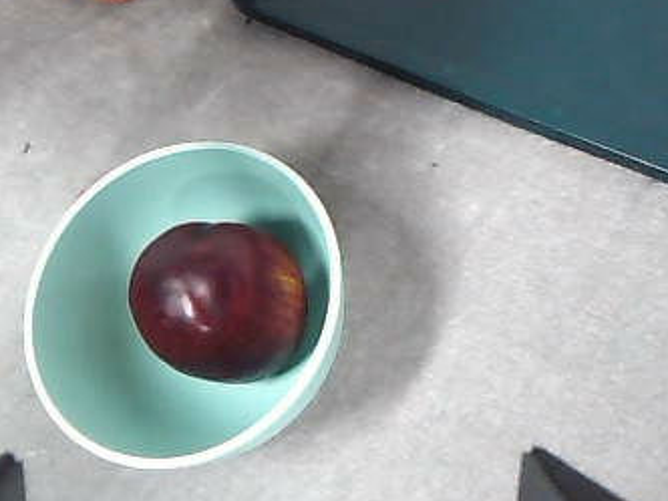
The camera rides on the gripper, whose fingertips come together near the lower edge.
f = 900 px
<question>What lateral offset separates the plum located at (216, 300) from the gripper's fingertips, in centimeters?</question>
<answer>1.9 centimeters to the left</answer>
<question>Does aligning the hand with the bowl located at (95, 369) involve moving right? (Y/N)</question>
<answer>N</answer>
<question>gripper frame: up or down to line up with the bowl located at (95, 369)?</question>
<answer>down</answer>
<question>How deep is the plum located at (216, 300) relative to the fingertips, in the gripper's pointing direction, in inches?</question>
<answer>approximately 6.9 inches</answer>
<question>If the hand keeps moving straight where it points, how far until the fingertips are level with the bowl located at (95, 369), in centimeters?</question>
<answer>approximately 19.4 centimeters</answer>
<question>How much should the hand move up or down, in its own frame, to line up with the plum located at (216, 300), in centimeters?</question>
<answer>5.0 centimeters down</answer>
